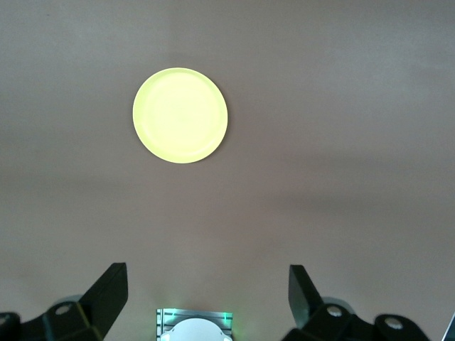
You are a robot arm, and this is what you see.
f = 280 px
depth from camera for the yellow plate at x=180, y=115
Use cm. 54.7 centimeters
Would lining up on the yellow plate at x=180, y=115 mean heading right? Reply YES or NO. NO
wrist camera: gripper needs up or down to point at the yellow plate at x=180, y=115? up
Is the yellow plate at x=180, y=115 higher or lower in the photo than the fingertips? higher
